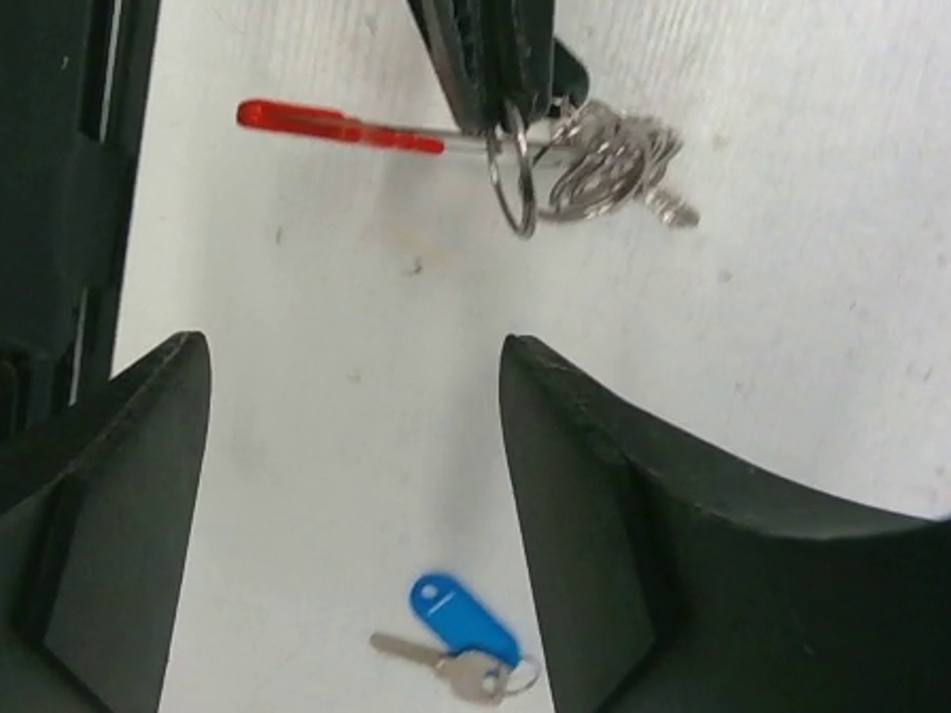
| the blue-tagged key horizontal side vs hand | Right |
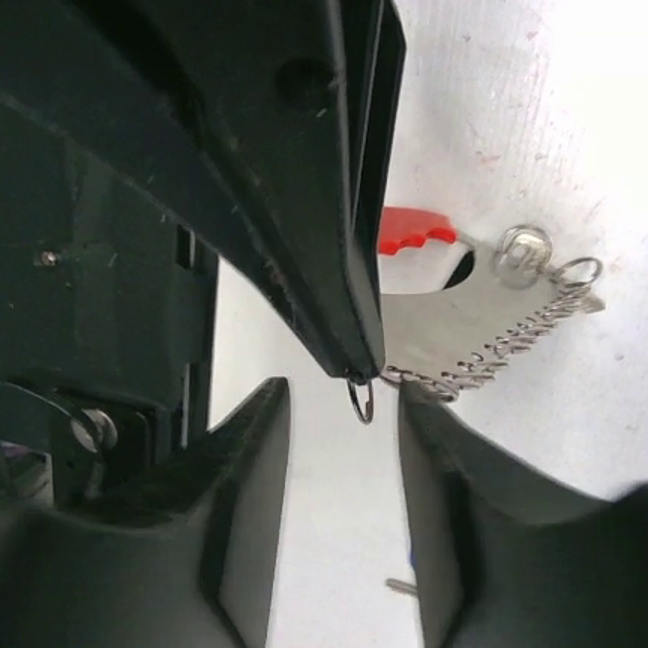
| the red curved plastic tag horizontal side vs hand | Right |
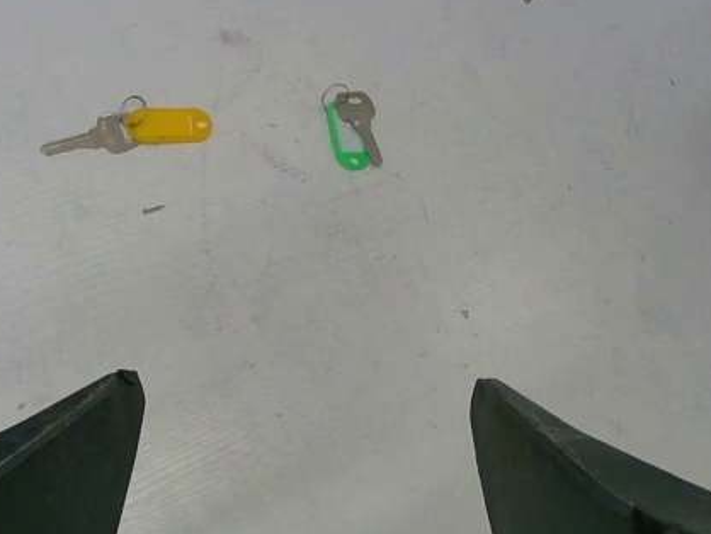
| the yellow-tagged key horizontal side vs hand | Left |
